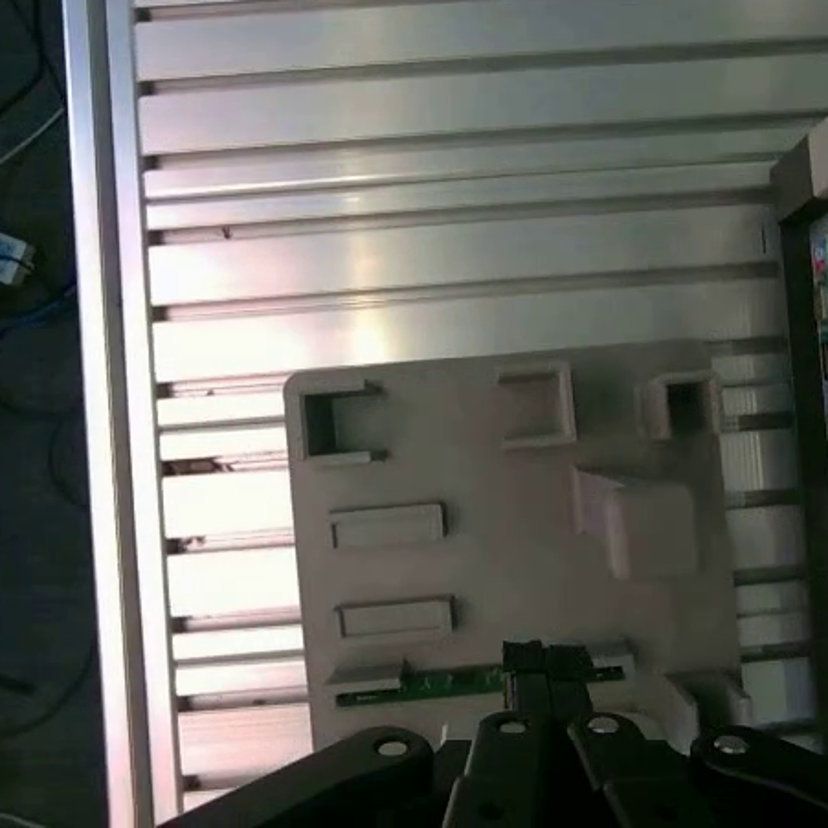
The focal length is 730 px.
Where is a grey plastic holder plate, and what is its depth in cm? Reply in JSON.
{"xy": [465, 443], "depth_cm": 36.4}
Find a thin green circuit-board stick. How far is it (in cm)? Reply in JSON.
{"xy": [417, 687], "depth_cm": 35.0}
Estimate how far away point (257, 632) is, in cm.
36.7
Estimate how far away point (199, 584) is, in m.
0.367
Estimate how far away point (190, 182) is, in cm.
37.4
